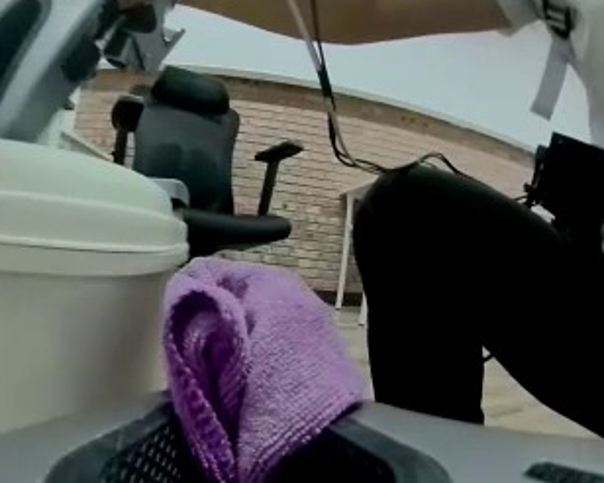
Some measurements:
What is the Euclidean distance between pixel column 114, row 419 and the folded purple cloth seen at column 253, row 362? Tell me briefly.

Close to 45 mm.

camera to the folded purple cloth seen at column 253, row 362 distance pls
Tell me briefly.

83 mm.

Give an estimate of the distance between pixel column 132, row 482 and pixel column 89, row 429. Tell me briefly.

Around 18 mm, point to point.

